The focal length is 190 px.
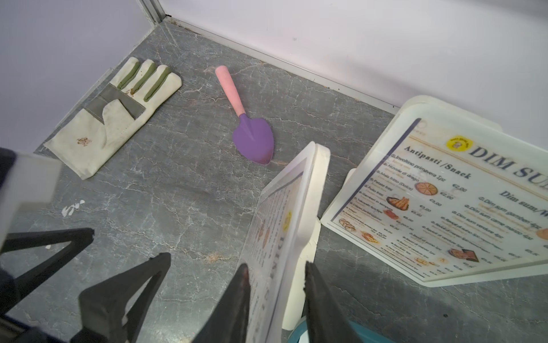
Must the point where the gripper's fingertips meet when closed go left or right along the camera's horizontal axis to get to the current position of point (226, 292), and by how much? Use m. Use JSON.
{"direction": "left", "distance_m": 0.019}

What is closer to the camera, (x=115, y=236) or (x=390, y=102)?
(x=115, y=236)

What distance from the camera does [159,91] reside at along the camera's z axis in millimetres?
397

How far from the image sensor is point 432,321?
0.851 feet

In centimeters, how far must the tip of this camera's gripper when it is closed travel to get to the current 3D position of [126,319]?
10.5

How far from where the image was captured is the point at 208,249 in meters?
0.299

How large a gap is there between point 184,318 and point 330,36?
0.479 meters

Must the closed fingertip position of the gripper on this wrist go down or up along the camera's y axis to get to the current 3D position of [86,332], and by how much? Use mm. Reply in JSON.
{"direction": "down", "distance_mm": 37}

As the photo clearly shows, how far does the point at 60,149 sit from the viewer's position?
0.367m

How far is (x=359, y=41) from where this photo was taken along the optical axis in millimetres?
324

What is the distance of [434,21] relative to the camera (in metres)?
0.257

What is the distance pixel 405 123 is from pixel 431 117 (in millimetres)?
15

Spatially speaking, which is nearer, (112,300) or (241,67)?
(112,300)

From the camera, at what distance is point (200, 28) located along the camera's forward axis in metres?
0.476

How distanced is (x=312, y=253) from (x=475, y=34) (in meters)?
0.350

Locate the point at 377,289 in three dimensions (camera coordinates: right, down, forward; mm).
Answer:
(146, 164, 274)

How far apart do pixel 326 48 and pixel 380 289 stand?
38.5 cm

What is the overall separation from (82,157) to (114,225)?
0.485ft

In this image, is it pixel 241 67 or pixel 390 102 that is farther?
pixel 241 67

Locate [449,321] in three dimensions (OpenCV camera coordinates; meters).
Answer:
(0.235, 0.195, 0.259)

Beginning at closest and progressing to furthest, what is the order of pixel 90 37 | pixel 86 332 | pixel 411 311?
1. pixel 86 332
2. pixel 411 311
3. pixel 90 37

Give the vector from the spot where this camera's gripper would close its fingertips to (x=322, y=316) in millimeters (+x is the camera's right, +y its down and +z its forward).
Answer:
(15, -4, -32)

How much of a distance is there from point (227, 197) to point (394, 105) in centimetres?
35.8

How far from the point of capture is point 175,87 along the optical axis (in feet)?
1.319

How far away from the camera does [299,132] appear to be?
364 mm

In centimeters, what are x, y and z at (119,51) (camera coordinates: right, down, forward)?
(-38.0, -26.2, 46.5)

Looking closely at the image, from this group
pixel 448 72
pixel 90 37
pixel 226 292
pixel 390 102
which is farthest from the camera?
pixel 90 37
